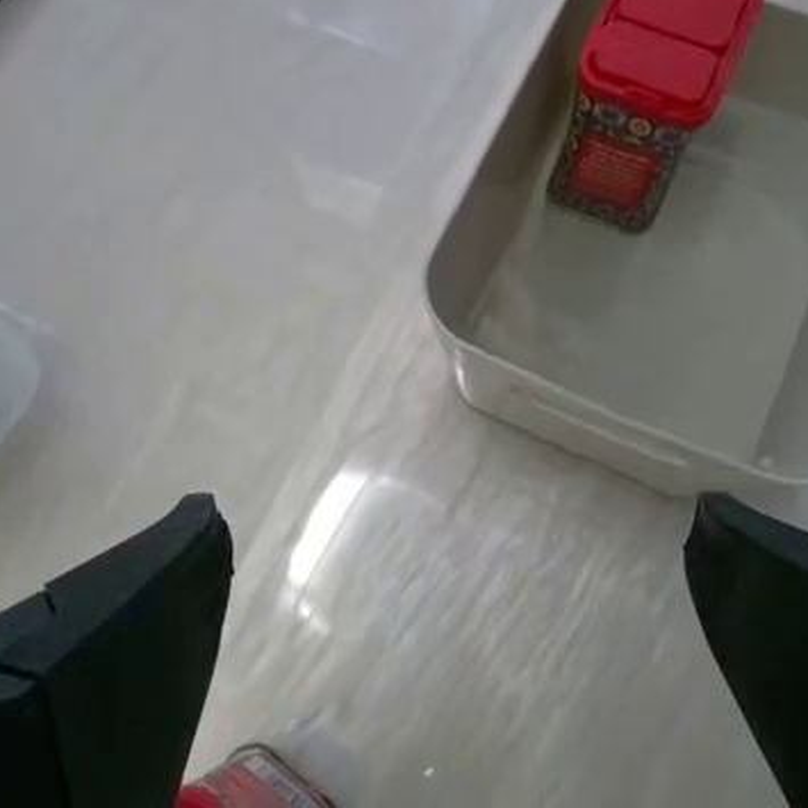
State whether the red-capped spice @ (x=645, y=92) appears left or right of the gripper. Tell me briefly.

In the photo, the red-capped spice @ (x=645, y=92) is found to the right of the gripper.

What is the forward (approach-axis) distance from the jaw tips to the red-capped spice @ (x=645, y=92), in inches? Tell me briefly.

The axial distance from the jaws to the red-capped spice @ (x=645, y=92) is 6.3 in.

